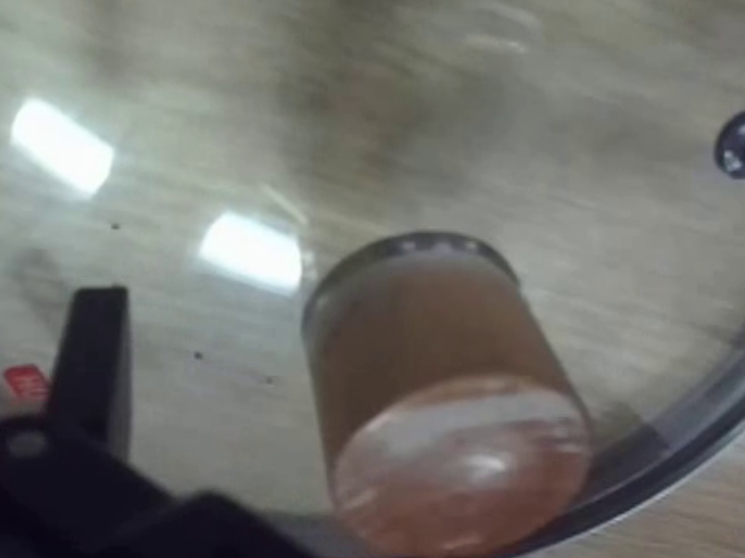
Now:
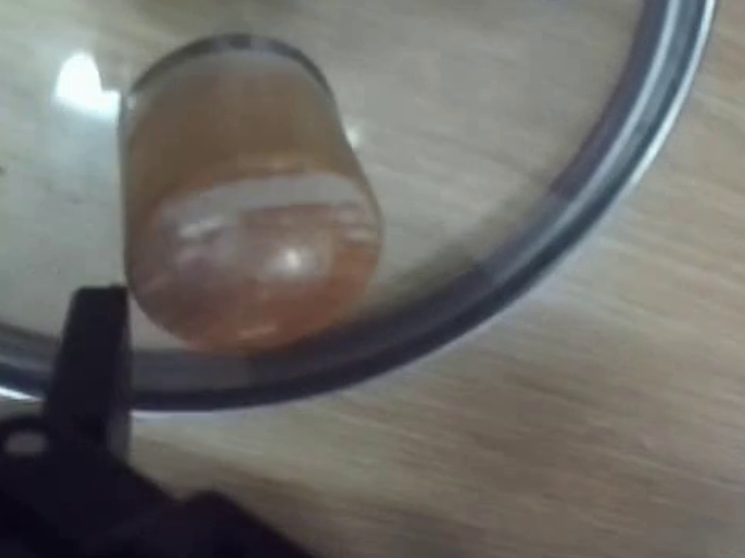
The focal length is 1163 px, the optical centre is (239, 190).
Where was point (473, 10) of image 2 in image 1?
[670, 186]
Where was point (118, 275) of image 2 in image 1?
[303, 449]
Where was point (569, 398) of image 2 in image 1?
out of view
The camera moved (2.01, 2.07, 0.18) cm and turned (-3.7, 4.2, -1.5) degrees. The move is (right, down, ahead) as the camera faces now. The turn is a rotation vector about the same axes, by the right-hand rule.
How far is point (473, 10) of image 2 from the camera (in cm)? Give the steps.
Match in image 1: (670, 186)
Lens distortion: small
With the camera's turn undone = (670, 186) rotated by (3.7, -4.2, 1.5) degrees = (577, 122)
Parallax in y = 122 - 10 = 112 px
Pixels from centre = 122 - 190 = -68 px
Depth = (focal length * move down - pixels from centre * move ahead) / parallax = (1163 * 2.07 - (-68) * 0.18) / 112 = (2407.41 - (-12.24)) / 112 = 2419.65 / 112 = 21.6 cm
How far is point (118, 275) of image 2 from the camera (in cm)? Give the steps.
Match in image 1: (303, 449)
Lens distortion: small
With the camera's turn undone = (303, 449) rotated by (3.7, -4.2, 1.5) degrees = (212, 371)
Parallax in y = 371 - 275 = 96 px
Pixels from centre = 371 - 190 = 181 px
Depth = (focal length * move down - pixels from centre * move ahead) / parallax = (1163 * 2.07 - 181 * 0.18) / 96 = (2407.41 - 32.58) / 96 = 2374.83 / 96 = 24.7 cm
